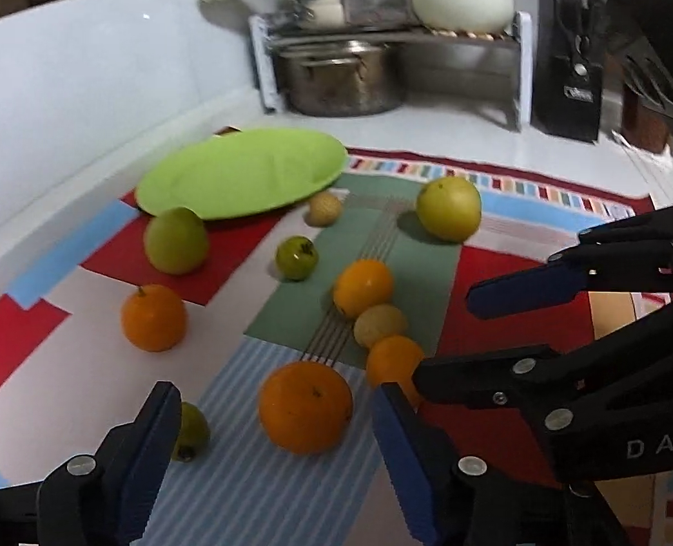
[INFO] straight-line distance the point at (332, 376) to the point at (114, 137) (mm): 369
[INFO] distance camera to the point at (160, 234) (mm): 255
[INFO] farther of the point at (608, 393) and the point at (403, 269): point at (403, 269)
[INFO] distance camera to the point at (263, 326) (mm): 235
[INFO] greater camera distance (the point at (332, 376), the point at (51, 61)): point at (51, 61)
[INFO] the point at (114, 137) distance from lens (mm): 368
